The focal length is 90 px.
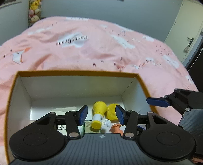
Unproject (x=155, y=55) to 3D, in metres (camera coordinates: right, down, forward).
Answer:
(0.449, -0.247, 0.681)

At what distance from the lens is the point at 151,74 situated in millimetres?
302

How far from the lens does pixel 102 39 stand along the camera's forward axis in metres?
0.466

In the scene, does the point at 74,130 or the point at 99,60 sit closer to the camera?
the point at 74,130

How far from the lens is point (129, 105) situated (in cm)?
28.0

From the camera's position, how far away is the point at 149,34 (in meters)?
1.845

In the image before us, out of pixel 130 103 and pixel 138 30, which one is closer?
pixel 130 103

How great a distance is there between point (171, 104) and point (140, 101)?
4.40 inches

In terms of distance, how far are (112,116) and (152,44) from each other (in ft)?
3.050

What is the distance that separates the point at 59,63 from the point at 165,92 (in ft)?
1.175

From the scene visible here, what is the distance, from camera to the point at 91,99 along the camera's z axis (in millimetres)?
281

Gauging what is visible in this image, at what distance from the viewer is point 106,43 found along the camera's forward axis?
1.521 ft

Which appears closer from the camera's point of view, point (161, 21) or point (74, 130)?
point (74, 130)

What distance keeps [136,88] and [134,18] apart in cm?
201.9

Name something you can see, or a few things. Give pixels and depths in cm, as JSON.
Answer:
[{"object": "pink bedspread", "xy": [96, 50], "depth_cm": 42.1}, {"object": "orange-rimmed box", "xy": [76, 72], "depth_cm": 18.6}, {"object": "yellow stamp", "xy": [98, 114], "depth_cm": 21.5}]

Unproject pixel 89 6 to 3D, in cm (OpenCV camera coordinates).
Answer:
(-24.0, -150.4, 132.7)

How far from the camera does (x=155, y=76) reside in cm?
29.1

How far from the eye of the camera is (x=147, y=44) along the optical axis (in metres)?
0.808
